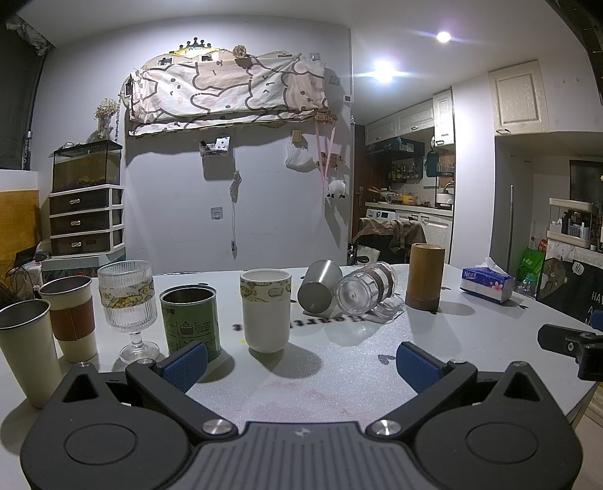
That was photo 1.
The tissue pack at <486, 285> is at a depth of 54.7 centimeters.
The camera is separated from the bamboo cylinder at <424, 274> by 50.2 centimeters.
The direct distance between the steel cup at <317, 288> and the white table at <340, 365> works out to 16.8 centimeters.
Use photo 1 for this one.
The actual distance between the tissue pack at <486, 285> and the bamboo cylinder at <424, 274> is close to 19.4 centimeters.
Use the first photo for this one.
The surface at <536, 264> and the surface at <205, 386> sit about 214.2 centimeters from each other.
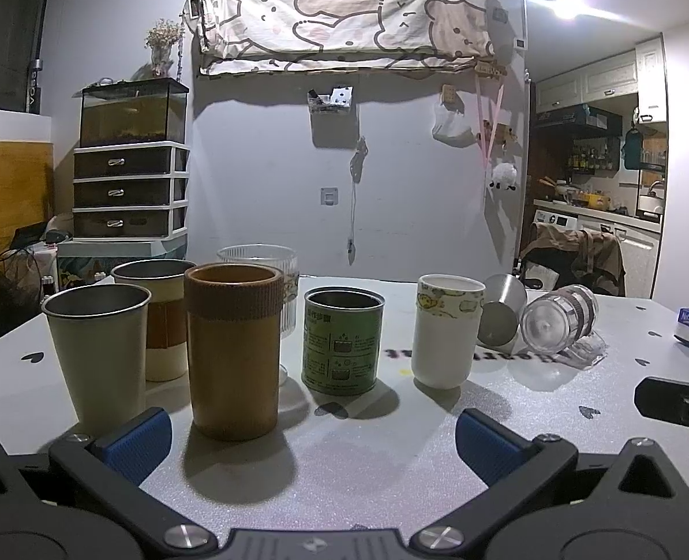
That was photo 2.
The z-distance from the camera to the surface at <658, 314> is 71.8 centimeters.
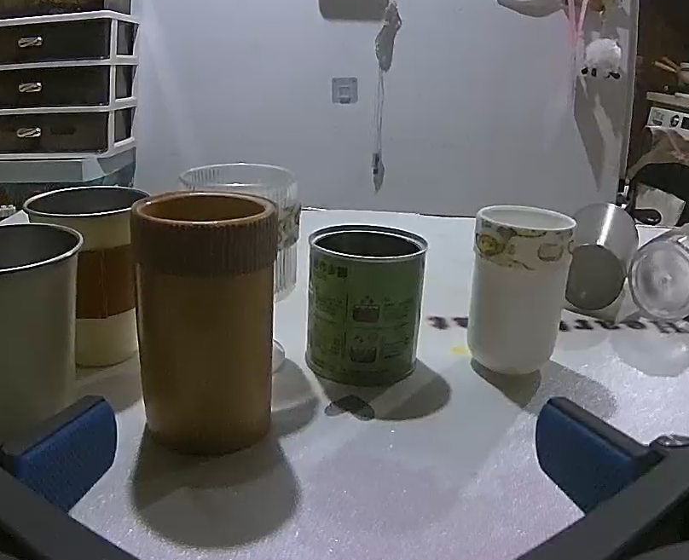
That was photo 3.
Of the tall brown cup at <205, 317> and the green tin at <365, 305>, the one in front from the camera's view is the tall brown cup.
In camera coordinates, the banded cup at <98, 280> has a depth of 36.2 centimeters.
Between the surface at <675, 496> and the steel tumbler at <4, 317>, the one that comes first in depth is the surface at <675, 496>.
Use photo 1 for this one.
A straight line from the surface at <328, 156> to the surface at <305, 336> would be 111.7 centimeters long.
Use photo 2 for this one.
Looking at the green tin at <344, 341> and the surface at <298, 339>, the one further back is the surface at <298, 339>.
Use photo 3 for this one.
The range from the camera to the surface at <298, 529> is 26.2 centimeters.
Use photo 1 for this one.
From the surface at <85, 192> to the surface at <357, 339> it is 117.6 centimeters.
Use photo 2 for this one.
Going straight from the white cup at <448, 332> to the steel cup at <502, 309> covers 16.1 centimeters.
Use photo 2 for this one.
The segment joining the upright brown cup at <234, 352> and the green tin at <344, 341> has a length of 11.4 centimeters.
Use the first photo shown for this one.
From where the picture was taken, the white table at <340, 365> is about 32.9 centimeters away.
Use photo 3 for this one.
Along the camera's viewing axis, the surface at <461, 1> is 127.0 centimeters out.
